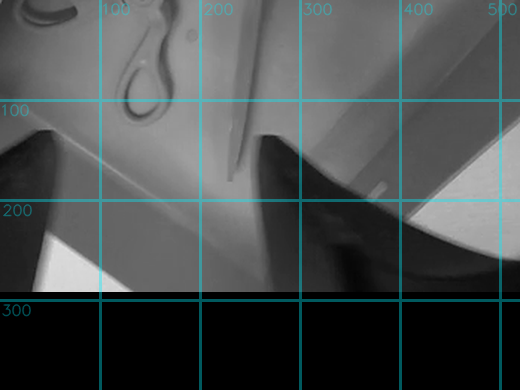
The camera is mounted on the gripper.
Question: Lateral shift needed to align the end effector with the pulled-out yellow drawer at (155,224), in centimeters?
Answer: 0.6cm to the left, roughly.

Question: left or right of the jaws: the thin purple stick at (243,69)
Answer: Looks like right.

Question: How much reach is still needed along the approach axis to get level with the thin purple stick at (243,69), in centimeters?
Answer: About 8.2cm.

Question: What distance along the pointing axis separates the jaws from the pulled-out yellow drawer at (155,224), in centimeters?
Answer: Still 4.3cm.

